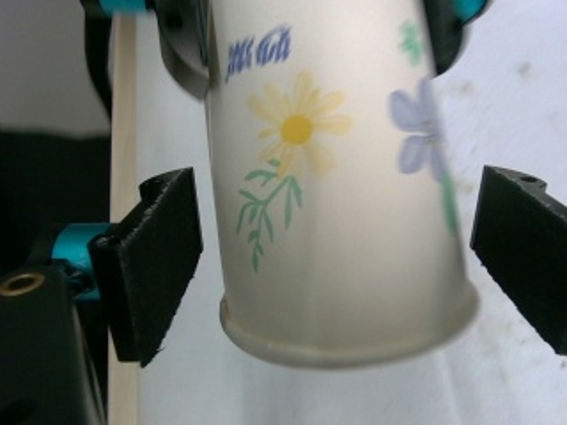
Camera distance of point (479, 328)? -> 0.184 m
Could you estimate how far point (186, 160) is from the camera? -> 0.217 m
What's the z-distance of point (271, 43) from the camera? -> 0.093 m
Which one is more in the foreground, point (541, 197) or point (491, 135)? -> point (541, 197)
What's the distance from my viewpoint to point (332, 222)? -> 0.075 m
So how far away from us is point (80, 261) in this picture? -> 0.080 m
